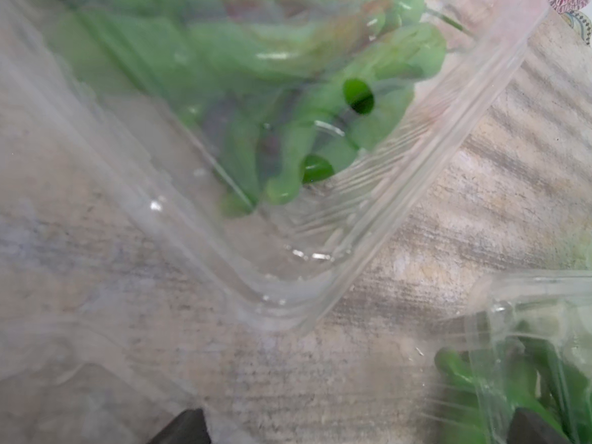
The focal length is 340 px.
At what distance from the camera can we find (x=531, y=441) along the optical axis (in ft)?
0.241

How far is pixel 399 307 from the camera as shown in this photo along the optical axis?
155 millimetres

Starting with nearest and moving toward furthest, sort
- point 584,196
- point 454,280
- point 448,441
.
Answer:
point 448,441
point 454,280
point 584,196

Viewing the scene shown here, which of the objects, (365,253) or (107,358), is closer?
(107,358)

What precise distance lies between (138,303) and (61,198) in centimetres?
3.6

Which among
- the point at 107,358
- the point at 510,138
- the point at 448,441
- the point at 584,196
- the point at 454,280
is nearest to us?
the point at 107,358

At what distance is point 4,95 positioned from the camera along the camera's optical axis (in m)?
0.118

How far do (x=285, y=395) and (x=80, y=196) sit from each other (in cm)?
9.0

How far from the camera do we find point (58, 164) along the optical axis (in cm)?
11.8

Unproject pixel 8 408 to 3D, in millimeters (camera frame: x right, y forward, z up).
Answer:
(-70, 99, -44)

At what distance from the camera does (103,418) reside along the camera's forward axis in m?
0.105

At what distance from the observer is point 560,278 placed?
0.219 m

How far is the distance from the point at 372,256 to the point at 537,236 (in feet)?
0.503

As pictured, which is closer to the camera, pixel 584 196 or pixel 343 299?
pixel 343 299

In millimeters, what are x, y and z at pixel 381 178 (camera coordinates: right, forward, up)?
(45, 171, 21)

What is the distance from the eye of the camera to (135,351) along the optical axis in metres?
0.112

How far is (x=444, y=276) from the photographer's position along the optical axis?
0.564ft

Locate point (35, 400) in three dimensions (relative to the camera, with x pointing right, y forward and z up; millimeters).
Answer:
(-66, 101, -44)

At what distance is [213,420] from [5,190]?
86 mm

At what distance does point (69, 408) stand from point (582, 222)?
1.146 ft

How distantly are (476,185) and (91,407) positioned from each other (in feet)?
0.691

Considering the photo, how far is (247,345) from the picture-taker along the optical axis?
124mm

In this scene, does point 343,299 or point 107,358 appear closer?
point 107,358
